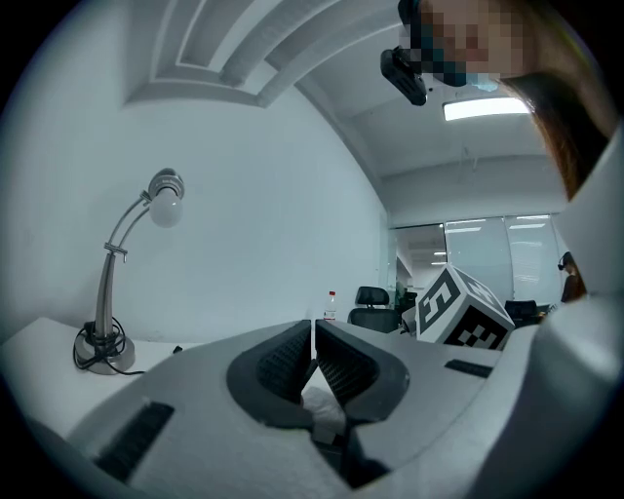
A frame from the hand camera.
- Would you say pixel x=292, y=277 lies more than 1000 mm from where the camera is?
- no
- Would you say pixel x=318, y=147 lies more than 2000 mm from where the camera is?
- no
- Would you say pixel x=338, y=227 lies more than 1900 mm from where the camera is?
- no
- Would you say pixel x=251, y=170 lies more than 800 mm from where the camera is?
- no
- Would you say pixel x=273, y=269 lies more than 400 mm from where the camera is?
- yes
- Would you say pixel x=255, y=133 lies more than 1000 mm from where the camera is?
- no
